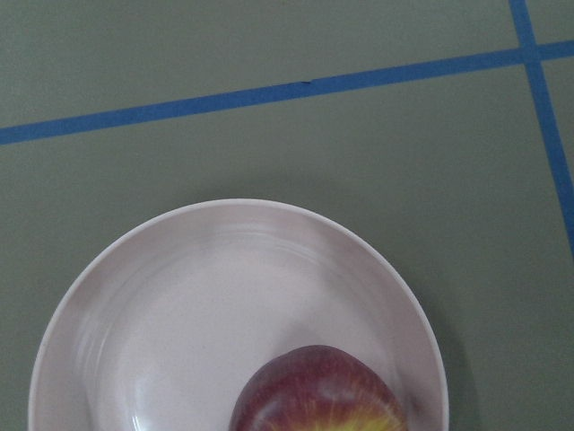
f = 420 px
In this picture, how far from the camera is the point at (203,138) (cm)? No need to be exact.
24 cm.
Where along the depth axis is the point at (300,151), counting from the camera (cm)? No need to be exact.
24 cm.
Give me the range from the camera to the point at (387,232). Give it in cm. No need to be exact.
24 cm.
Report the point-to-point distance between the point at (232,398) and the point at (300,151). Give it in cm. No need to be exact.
14 cm.
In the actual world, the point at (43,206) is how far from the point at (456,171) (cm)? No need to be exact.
24 cm.
